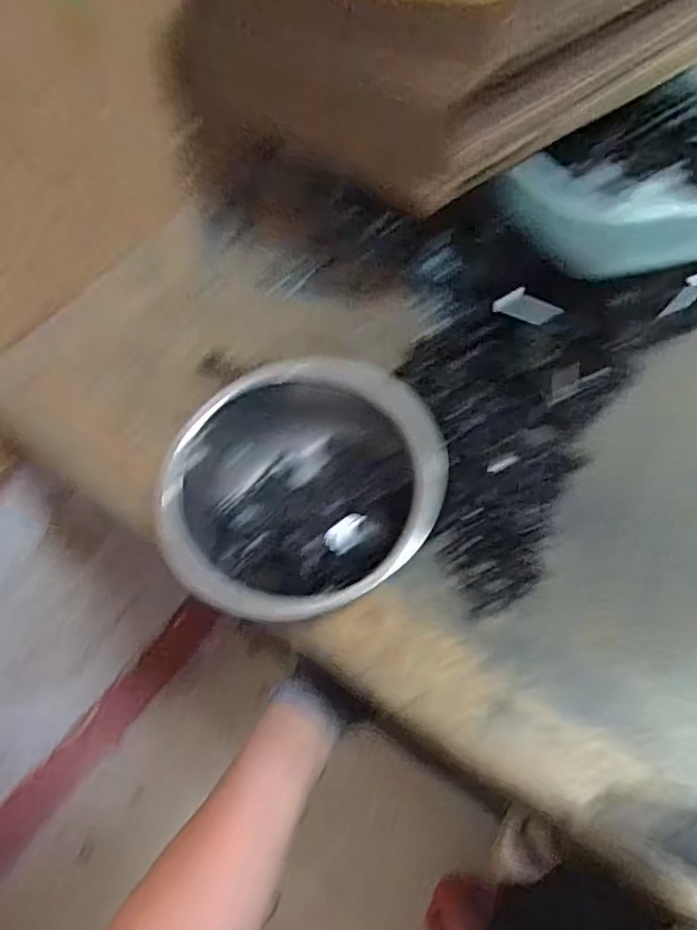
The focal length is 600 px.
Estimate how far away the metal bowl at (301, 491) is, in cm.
40.2
